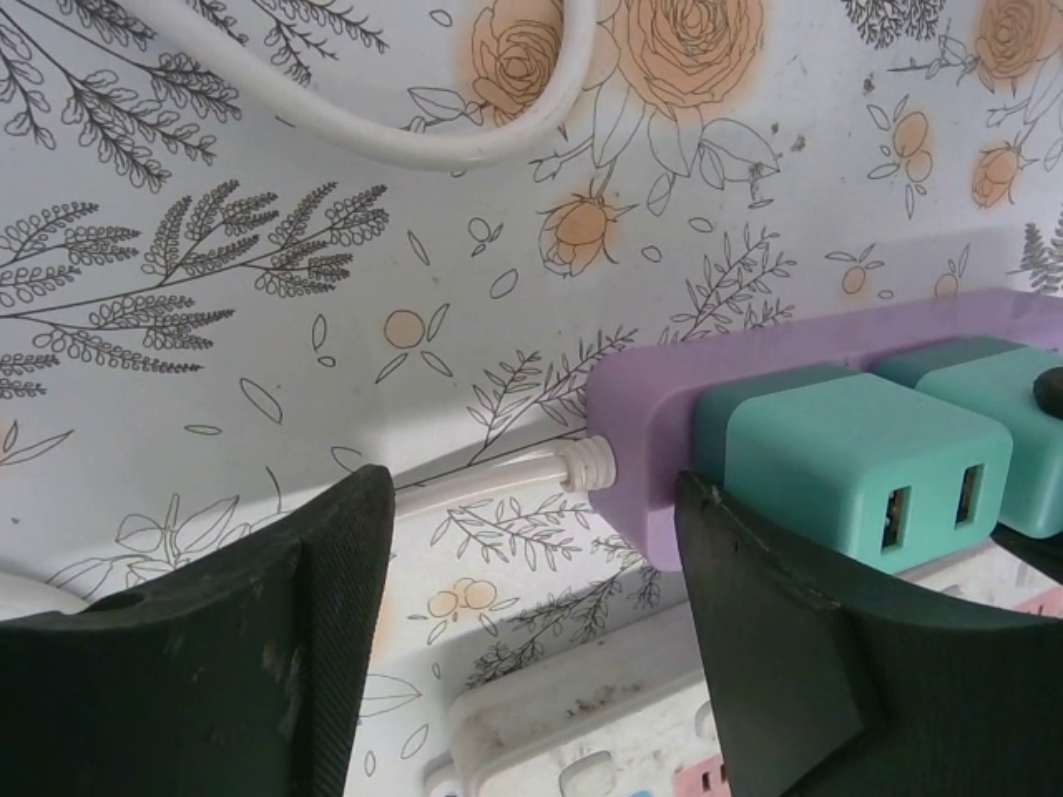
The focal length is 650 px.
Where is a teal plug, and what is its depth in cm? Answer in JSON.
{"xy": [866, 465], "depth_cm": 10.7}
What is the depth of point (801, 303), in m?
0.187
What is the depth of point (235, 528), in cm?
15.0
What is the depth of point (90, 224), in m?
0.123
